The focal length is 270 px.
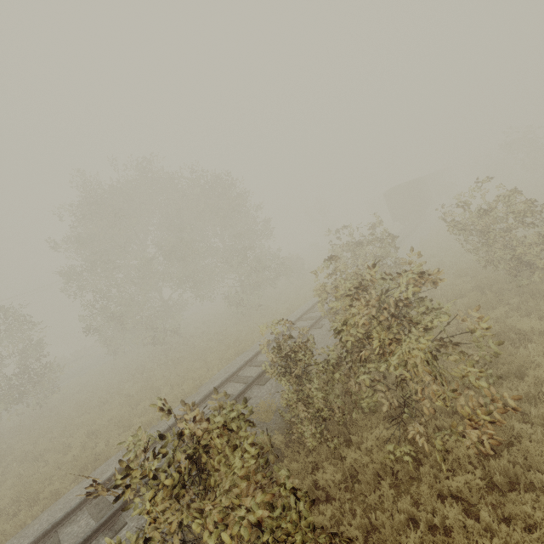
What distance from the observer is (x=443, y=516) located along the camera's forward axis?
4.38m

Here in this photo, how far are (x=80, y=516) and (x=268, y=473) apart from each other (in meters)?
6.10

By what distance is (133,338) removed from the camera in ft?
70.1

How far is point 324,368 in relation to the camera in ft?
20.6

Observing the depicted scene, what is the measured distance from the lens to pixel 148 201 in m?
22.2

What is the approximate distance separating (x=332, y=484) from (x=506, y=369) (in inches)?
191

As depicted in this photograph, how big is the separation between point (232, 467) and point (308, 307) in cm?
1299

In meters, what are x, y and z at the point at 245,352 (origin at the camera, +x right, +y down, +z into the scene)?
(-1.36, 4.08, 13.82)

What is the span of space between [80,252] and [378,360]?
21.5m

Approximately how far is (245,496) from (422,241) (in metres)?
23.7

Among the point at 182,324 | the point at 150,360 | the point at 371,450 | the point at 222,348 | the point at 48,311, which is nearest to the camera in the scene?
the point at 371,450

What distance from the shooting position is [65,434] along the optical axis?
1288 cm

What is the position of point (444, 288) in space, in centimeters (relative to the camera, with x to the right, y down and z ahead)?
(782, 75, 1230)

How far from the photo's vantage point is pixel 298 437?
6906 millimetres

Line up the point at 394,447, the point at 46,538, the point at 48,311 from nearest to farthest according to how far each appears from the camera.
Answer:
the point at 394,447
the point at 46,538
the point at 48,311

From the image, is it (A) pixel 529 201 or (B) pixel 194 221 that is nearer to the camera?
(A) pixel 529 201

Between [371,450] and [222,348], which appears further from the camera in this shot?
[222,348]

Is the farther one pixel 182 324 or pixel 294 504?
pixel 182 324

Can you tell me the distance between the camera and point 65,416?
51.3 feet

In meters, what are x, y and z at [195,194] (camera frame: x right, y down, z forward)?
(-6.06, -6.19, 21.66)

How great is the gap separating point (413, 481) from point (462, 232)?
934 cm
